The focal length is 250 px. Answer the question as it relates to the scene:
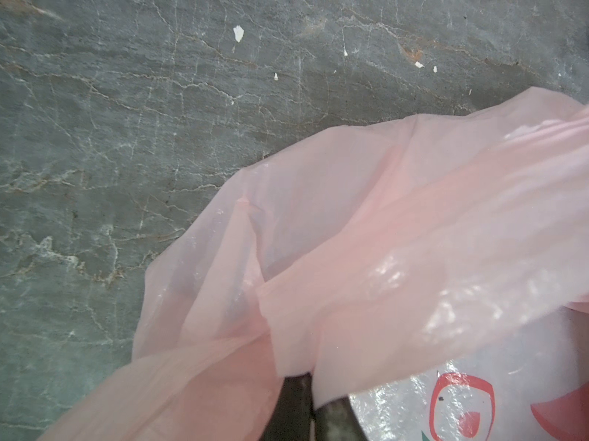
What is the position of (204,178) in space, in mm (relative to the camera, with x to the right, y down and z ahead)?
(-50, -23, 144)

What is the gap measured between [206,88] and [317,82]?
6.9 centimetres

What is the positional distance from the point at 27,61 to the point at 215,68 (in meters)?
0.092

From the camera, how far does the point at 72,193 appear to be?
0.133 meters

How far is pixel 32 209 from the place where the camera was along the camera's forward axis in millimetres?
130

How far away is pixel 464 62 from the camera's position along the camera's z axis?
0.599 ft

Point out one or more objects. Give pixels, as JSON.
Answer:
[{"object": "plastic bag", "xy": [420, 229]}]

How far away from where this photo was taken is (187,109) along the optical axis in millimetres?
146

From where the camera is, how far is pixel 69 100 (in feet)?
0.452

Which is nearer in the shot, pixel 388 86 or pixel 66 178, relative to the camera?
pixel 66 178

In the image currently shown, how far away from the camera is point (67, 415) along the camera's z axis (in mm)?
123

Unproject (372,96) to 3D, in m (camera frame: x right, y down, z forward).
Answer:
(0.055, -0.081, 0.166)

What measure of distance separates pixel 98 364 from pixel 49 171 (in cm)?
9.2

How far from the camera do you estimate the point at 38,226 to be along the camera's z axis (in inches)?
5.11

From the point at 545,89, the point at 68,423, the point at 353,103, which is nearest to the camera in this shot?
the point at 68,423

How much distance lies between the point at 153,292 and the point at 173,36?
0.138 metres

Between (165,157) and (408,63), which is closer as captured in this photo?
(165,157)

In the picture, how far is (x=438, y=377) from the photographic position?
14.9 centimetres
